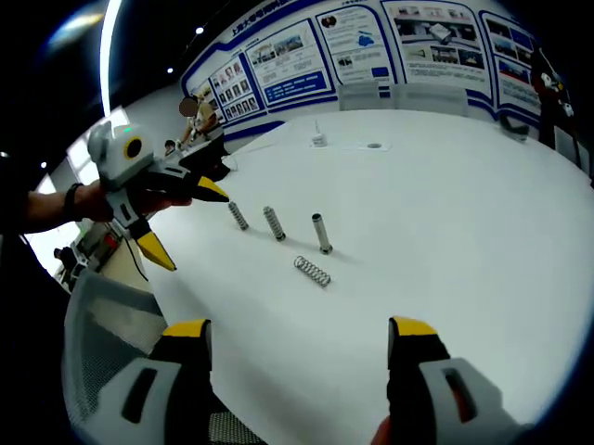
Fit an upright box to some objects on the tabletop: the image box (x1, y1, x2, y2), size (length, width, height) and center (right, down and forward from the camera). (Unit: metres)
metal cylindrical pin: [312, 213, 333, 255], [0.013, 0.012, 0.056], [0.031, 0.016, 0.237] m

